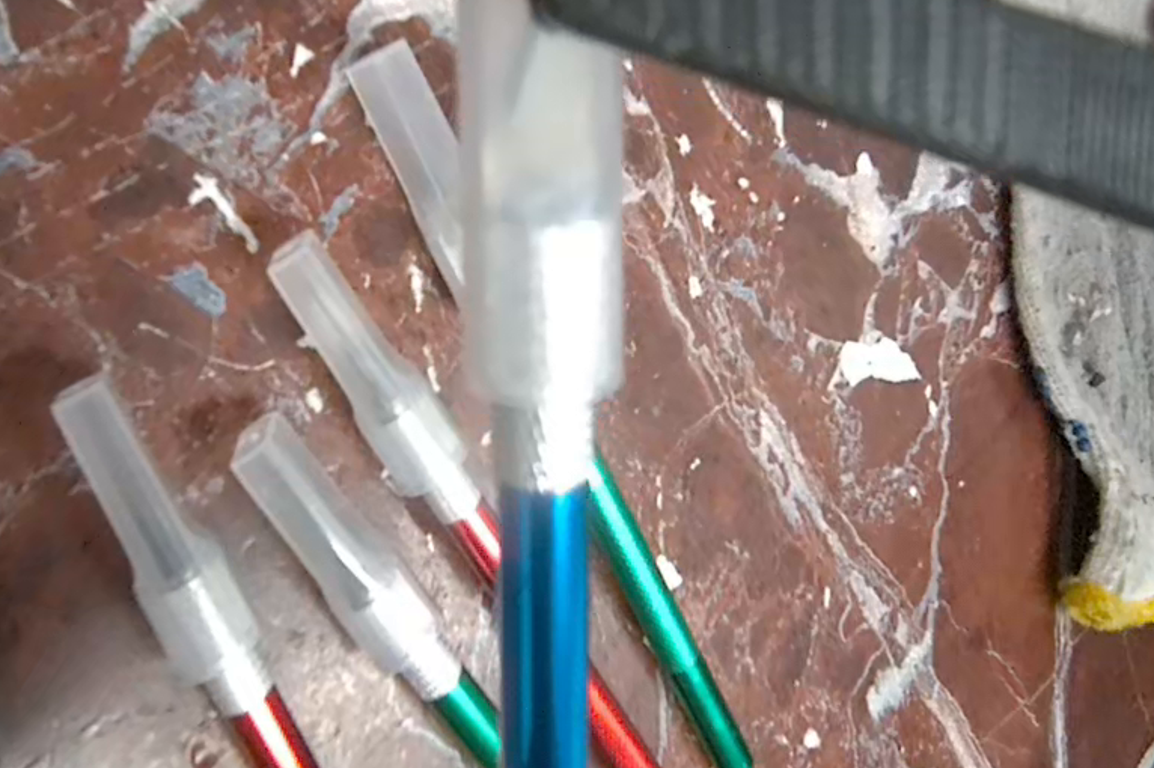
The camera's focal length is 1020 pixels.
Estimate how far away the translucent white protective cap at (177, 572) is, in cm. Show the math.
True size ≈ 4.8 cm
Edges: (78, 383), (250, 710)
Size in the image = √((250 - 78)² + (710 - 383)²) = 369 px
Distance from the camera = focal length · true size / size in the image = 1020 · 4.8 / 369 = 13.3 cm
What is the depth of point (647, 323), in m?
0.194
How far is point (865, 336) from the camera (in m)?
0.229
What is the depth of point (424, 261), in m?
0.166
